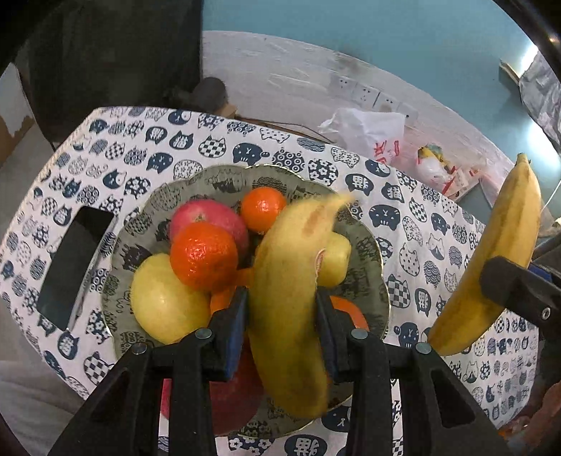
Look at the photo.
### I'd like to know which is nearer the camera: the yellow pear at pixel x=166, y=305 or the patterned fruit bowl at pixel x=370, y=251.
yellow pear

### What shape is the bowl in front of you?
Round

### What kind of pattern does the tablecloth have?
Small dark animal figures on white

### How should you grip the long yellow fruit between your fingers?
Gently, to avoid bruising it

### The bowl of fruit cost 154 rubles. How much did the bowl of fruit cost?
154 rubles

